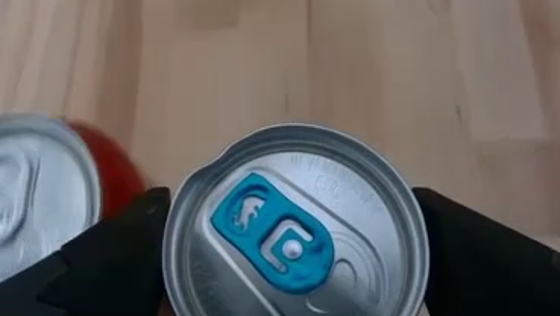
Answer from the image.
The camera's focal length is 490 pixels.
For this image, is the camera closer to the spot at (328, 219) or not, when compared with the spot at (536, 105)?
yes
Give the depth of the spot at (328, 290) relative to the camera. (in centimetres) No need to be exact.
9
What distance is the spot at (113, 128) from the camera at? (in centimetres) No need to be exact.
30
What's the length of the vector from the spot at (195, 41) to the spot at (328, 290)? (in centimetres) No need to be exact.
26
